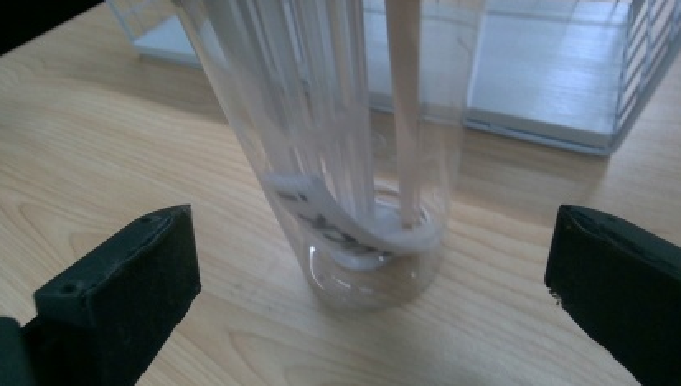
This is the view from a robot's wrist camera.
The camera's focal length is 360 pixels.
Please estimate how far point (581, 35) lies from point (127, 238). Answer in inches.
12.1 inches
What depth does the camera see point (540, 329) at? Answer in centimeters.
14.0 centimeters
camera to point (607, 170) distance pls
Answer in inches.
7.2 inches
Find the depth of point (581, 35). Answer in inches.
10.0 inches
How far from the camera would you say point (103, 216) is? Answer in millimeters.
220 millimeters
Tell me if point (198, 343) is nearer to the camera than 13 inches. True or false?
True
